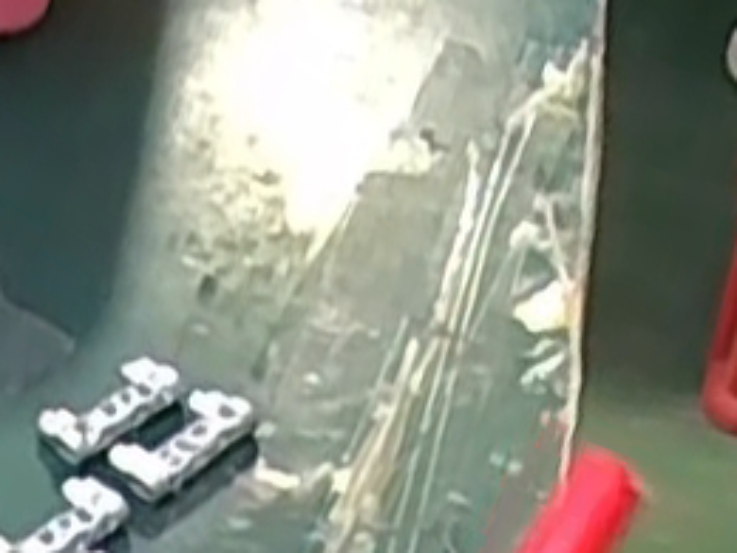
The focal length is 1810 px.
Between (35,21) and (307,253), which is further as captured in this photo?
(35,21)

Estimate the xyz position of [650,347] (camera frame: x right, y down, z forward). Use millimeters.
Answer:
(227, 57, 1468)

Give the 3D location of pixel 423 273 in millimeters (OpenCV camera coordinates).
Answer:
(13, -1, 428)

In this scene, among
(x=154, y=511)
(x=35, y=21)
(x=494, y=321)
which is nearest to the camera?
(x=154, y=511)

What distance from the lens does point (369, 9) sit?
505 millimetres

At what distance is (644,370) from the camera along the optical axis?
1471 mm

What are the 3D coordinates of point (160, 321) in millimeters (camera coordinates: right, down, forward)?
(-48, 10, 415)

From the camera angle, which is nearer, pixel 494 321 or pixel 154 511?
pixel 154 511

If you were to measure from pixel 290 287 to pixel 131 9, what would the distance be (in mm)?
134

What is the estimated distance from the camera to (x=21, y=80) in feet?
1.594

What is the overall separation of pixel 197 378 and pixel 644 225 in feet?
3.714

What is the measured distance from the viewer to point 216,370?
1.314 feet

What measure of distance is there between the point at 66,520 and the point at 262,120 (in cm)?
14.8

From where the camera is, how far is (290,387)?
0.398 metres

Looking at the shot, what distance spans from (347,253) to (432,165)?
0.043 m

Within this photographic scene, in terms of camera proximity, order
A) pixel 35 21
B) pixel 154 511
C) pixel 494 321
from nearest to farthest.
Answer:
pixel 154 511 < pixel 494 321 < pixel 35 21

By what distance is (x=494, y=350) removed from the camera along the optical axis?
408 mm

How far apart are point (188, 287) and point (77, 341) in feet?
0.099

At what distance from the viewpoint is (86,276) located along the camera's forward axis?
1.395ft

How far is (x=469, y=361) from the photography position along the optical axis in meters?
0.406

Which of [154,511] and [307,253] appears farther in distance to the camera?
[307,253]

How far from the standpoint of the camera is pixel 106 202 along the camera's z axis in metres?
0.446

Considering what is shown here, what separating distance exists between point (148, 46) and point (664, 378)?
1018 mm
